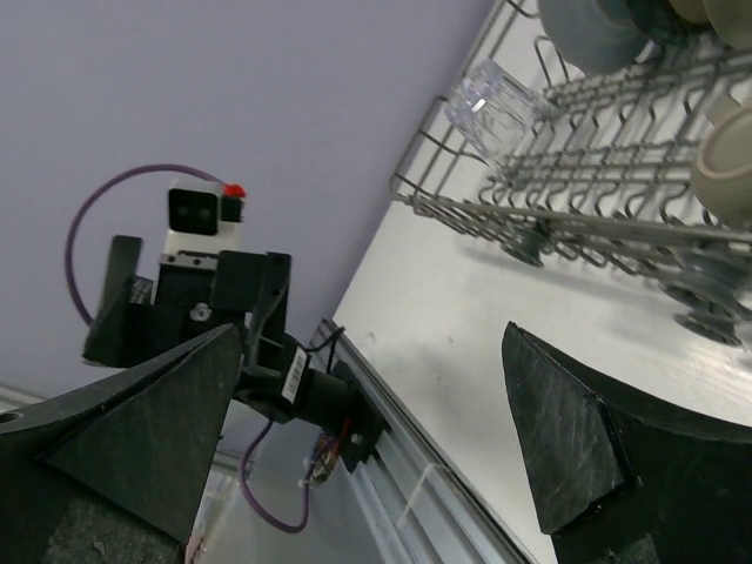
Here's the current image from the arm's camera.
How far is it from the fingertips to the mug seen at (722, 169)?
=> 18 cm
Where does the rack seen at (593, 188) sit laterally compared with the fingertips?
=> 17 cm right
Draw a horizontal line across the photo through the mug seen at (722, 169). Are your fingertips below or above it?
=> below
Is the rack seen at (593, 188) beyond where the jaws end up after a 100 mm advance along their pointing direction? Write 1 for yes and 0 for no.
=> 1
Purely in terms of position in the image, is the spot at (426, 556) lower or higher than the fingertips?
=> lower
